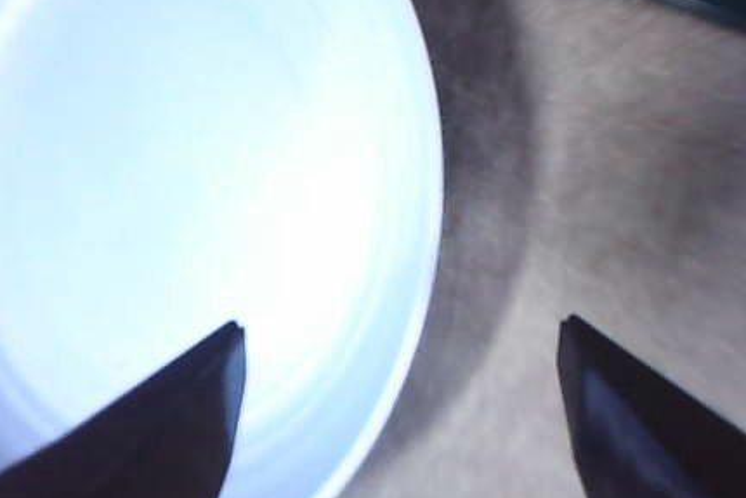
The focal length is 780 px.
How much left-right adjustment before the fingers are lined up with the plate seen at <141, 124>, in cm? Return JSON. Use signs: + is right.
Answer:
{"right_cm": -7.3}
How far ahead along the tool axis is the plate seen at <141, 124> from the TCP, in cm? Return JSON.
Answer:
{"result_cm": 10.4}
